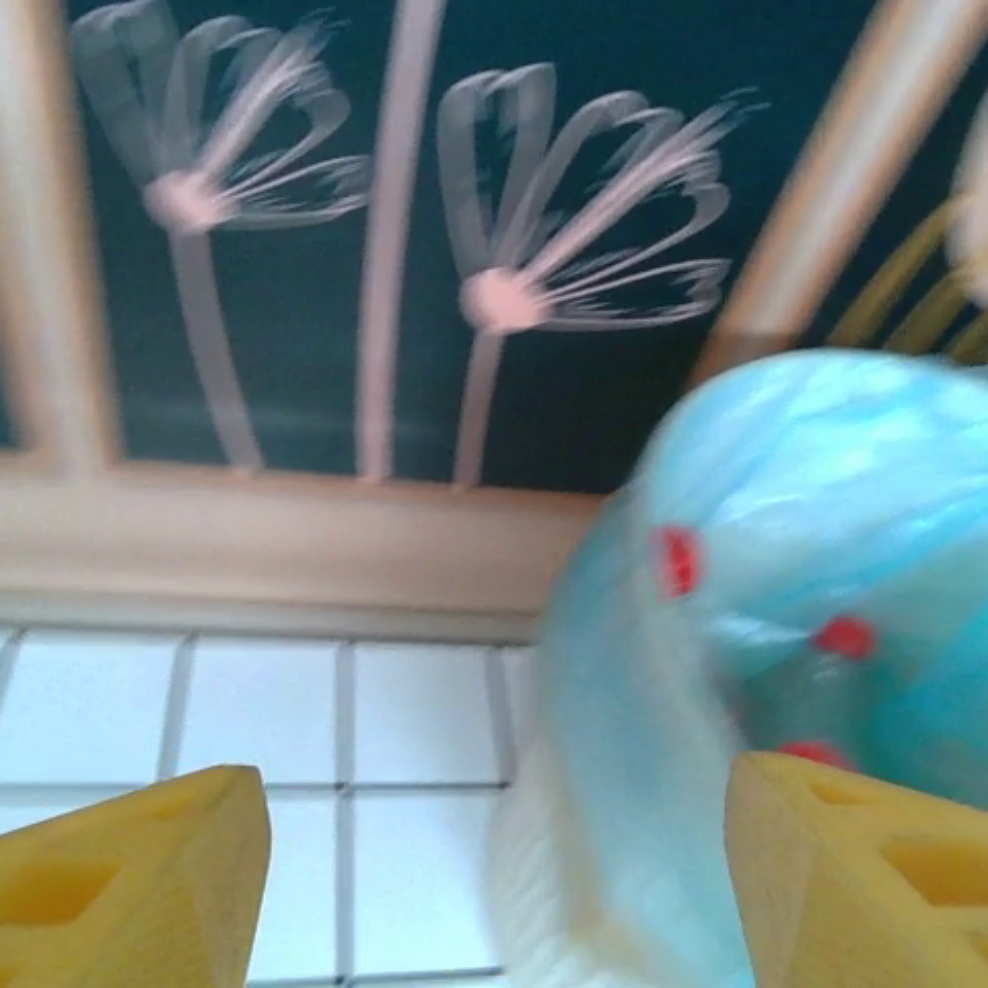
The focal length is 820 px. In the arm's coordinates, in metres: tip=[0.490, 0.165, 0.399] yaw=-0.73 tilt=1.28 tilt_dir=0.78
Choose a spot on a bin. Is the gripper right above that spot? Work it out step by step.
Bin: pixel (888, 536)
Spot straight below the gripper: below the picture
Gap right in the picture ≈ 0.210 m
Gap up in the picture ≈ 0.206 m
Picture right, in the arm's axes = (cos(yaw), sin(yaw)) = (cos(-0.73), sin(-0.73)) = (0.745, -0.667)
Picture up, in the arm's axes = (-sin(yaw), cos(yaw)) = (0.667, 0.745)
Move = gap right × picture right + gap up × picture up = 0.210 × (0.745, -0.667) + 0.206 × (0.667, 0.745) = (0.294, 0.013) m
Target = tip + move = (0.490, 0.165) + (0.294, 0.013) = (0.784, 0.178) m
Distance to move = √(0.294² + 0.013²) = 0.294 m
Lined up (within 0.02 m)? 0.294 ≥ 0.02, so no
